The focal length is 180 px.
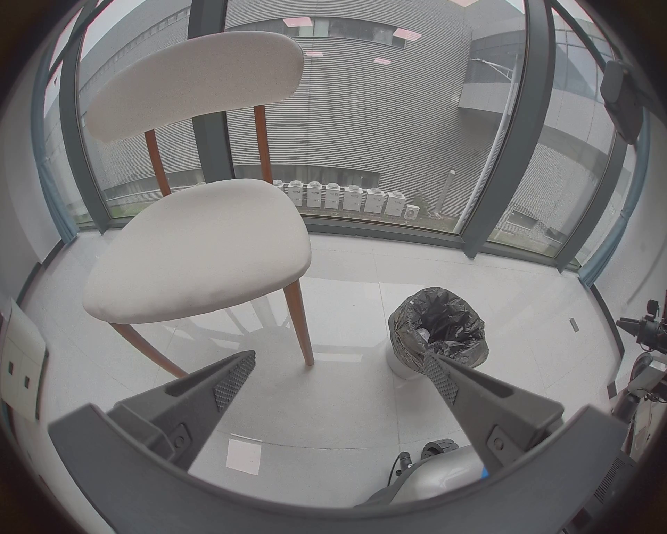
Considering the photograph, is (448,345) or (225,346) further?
(225,346)

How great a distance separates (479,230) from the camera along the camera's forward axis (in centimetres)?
86.3

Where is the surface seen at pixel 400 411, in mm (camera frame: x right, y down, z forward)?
(201, 433, 434)

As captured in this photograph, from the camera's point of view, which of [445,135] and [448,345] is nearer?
[448,345]

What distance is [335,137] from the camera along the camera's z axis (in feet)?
2.36

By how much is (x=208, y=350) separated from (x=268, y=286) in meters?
0.52

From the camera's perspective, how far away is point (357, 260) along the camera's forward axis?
2.797ft

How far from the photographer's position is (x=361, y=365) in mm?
530

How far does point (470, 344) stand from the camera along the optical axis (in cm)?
34.7

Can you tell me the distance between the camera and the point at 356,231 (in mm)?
971

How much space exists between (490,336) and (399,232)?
0.70 meters

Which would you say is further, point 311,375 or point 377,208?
point 377,208

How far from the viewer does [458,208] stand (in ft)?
3.05

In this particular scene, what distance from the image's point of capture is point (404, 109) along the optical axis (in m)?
0.61

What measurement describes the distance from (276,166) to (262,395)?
0.96 meters

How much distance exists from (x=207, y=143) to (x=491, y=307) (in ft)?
4.92

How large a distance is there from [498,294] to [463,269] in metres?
0.25

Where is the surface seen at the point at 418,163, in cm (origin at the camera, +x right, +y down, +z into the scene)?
(43.3, -52.1, 78.9)

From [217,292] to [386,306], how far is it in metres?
0.63

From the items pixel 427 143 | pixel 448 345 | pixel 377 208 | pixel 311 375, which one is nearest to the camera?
pixel 448 345

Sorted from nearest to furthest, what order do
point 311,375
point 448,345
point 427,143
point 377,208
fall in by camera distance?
point 448,345
point 311,375
point 427,143
point 377,208

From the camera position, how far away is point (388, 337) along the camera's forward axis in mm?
603

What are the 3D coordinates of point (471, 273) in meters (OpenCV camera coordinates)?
(0.788, 0.035, 0.875)
